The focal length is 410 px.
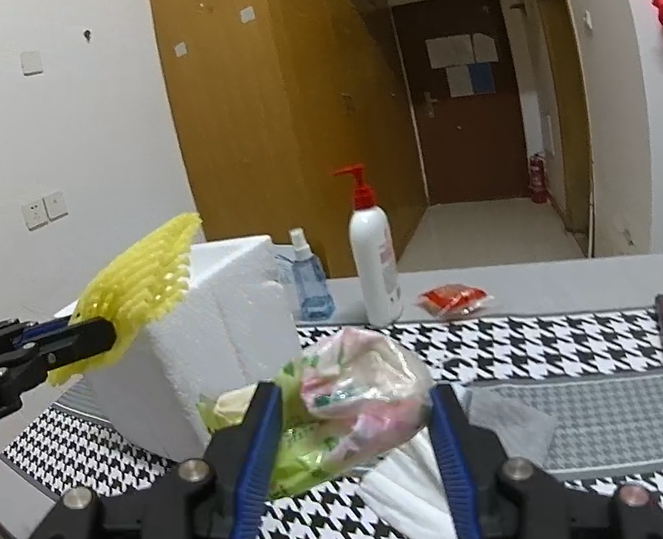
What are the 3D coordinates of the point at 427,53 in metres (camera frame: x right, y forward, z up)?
(0.888, 3.419, 2.076)

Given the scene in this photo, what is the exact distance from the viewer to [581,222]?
249.3cm

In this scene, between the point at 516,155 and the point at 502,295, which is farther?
the point at 516,155

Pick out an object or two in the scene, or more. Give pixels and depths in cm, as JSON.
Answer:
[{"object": "white pump bottle", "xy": [373, 261], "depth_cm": 47.9}, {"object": "small blue spray bottle", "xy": [310, 285], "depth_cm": 56.6}, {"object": "sleeve", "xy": [141, 275], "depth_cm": 17.4}, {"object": "red packet", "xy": [453, 298], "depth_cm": 48.5}, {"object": "grey cloth", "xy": [506, 421], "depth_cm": 26.9}]

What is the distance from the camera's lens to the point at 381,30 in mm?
2953

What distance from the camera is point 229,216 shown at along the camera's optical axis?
178.9 centimetres

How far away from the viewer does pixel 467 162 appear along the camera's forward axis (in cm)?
372.2

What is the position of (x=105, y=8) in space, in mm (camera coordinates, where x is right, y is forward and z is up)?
(-960, 1245, 1098)

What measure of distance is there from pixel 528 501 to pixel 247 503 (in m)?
0.057

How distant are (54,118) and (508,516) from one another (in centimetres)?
157.3

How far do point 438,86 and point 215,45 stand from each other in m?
2.660

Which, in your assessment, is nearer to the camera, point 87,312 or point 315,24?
point 87,312

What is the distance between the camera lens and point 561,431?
10.73 inches

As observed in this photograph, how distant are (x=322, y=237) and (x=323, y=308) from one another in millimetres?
1143

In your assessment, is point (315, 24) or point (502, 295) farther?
point (315, 24)

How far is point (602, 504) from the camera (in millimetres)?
61

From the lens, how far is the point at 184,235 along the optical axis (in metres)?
0.193

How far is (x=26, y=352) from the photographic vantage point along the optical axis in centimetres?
15.0
